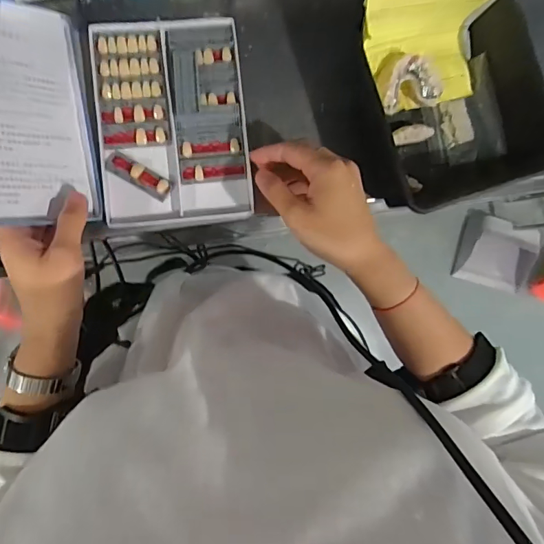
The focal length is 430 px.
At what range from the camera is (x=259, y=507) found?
19.8 cm

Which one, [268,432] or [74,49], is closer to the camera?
[268,432]

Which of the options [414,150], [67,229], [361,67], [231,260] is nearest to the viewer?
[67,229]

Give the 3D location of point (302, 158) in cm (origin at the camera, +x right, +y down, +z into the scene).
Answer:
(2.4, -9.3, 35.0)

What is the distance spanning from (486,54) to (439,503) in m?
0.406

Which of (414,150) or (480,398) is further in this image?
(414,150)

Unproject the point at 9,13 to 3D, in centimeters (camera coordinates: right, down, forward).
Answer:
(-22.6, -22.3, 34.3)

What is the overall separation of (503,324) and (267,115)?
151.5 centimetres

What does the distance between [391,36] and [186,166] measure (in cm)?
22.0

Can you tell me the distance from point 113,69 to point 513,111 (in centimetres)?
37.8

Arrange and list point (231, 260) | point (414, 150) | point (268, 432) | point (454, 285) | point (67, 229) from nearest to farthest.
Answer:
point (268, 432)
point (67, 229)
point (414, 150)
point (231, 260)
point (454, 285)

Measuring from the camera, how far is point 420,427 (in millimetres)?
247

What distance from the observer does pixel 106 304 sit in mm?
497

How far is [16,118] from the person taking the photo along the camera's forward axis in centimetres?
34.2

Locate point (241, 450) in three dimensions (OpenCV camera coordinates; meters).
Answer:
(-0.016, 0.090, 0.221)

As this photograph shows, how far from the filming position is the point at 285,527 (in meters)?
0.192

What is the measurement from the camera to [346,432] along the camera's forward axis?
0.238 meters

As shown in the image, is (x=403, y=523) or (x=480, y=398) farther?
(x=480, y=398)

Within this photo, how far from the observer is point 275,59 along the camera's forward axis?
1.365 feet

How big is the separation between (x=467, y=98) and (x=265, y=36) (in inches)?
8.40

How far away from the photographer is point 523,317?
1.624 m

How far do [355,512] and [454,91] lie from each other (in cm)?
39.4

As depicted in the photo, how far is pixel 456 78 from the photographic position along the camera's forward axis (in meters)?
0.436
